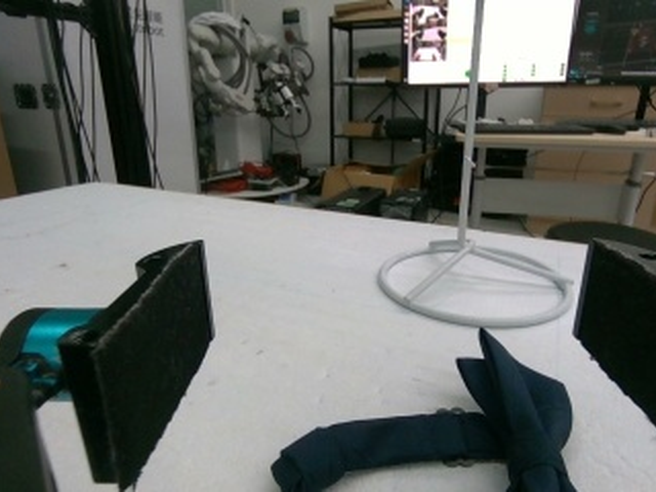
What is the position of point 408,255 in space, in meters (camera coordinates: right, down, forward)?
(0.069, 0.008, 0.375)

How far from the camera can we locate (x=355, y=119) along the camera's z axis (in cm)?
347.4

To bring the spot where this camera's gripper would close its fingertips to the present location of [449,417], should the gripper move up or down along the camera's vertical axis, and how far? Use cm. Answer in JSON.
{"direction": "down", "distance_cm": 6.2}

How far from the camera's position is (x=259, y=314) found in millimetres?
287

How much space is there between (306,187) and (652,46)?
7.508 ft

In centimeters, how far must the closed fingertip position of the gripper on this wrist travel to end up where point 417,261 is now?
26.2

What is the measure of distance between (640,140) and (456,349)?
138.4 centimetres

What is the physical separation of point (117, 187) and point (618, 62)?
5.561 ft

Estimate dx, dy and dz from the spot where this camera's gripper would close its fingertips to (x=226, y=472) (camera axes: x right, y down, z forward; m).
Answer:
(-0.051, 0.079, 0.057)

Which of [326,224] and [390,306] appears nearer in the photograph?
[390,306]

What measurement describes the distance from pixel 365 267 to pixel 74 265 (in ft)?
0.785

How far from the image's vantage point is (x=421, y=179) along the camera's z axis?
292.5 cm

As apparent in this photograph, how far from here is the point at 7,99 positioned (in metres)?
2.104

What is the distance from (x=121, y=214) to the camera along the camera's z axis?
0.529 meters

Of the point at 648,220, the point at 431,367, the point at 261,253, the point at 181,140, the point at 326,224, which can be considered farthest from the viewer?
the point at 181,140

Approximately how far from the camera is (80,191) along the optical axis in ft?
2.113

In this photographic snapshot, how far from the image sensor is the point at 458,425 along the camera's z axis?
0.572ft

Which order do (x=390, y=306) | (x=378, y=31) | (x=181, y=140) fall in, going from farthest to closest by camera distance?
(x=378, y=31)
(x=181, y=140)
(x=390, y=306)

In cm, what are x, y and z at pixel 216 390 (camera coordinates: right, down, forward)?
(-5.3, 6.9, 21.5)

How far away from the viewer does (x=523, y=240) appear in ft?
1.343

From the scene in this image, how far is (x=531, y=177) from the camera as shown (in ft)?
7.765

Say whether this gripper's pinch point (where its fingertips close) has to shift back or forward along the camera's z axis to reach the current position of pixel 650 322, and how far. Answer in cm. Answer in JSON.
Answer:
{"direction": "back", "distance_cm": 3.6}

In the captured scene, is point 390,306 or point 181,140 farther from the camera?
point 181,140

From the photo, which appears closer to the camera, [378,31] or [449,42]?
[449,42]

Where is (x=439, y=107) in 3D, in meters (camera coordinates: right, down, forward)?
(0.786, -0.972, 3.097)

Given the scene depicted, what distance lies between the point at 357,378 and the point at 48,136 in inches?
92.50

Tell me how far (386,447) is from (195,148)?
286.6 cm
